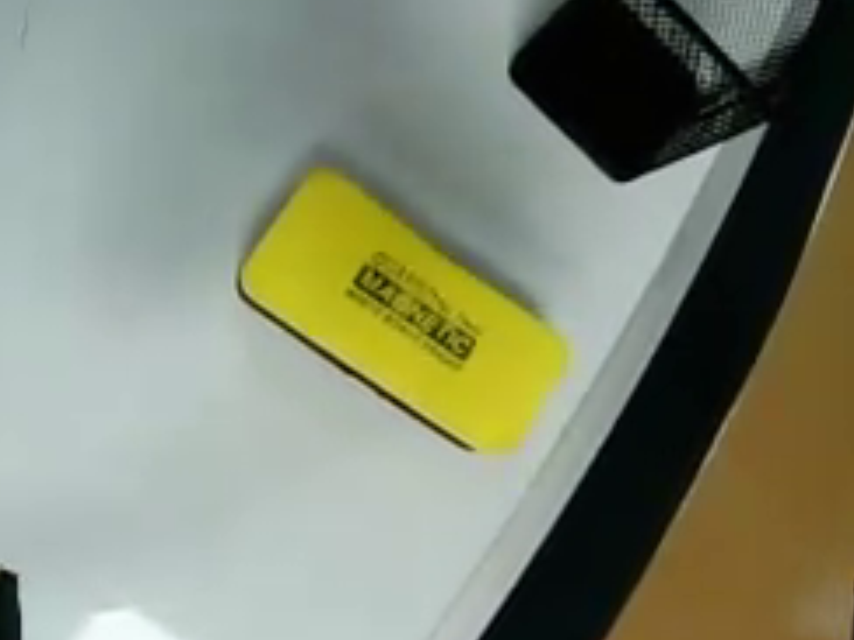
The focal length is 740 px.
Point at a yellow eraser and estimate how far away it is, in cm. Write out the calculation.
Pixel: (337, 271)
Edges: (275, 224), (541, 411)
Apparent span = sqrt((541 - 275)^2 + (411 - 224)^2) = 325 px
Real span: about 11.0 cm
Distance from the camera = focal length * real span / apparent span = 740 * 11.0 / 325 = 25.0 cm
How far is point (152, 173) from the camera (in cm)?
24.4
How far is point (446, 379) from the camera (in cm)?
24.3
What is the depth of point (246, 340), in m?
0.247
